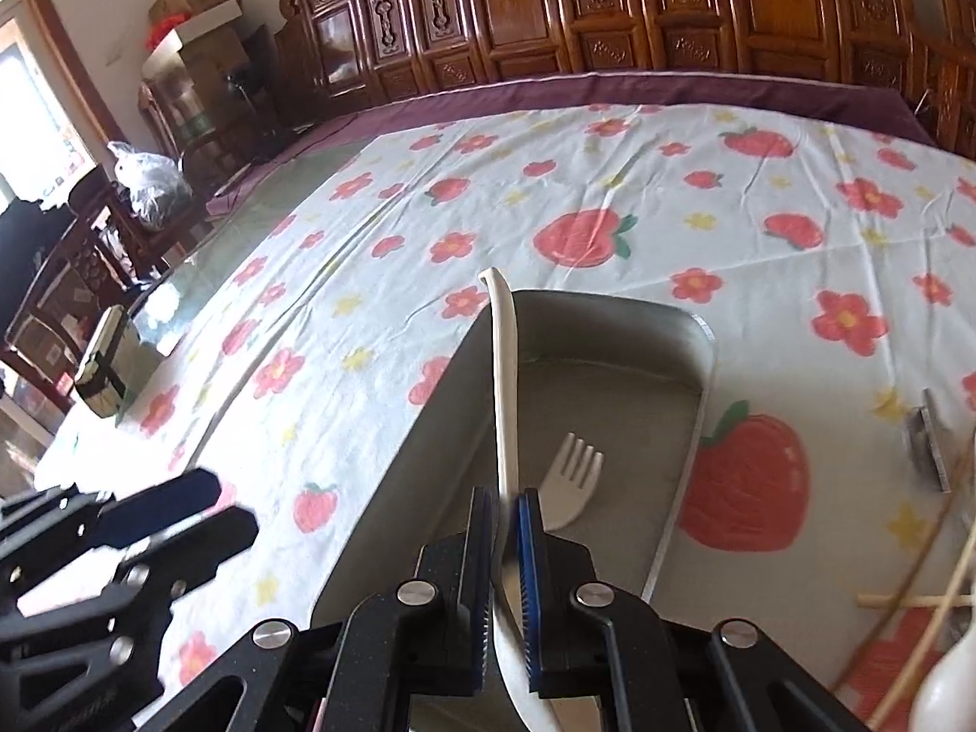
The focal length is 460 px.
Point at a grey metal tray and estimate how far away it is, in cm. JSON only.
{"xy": [394, 485], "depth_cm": 19.9}
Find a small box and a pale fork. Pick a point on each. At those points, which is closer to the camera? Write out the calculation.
Small box: at (109, 364), depth ≈ 43.1 cm
Pale fork: at (572, 481), depth ≈ 22.2 cm
Compare the depths: 22.2 < 43.1
Closer: pale fork
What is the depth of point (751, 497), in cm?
19.4
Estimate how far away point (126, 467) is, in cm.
35.7
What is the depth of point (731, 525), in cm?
19.1
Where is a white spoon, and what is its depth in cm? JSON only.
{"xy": [507, 379], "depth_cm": 13.6}
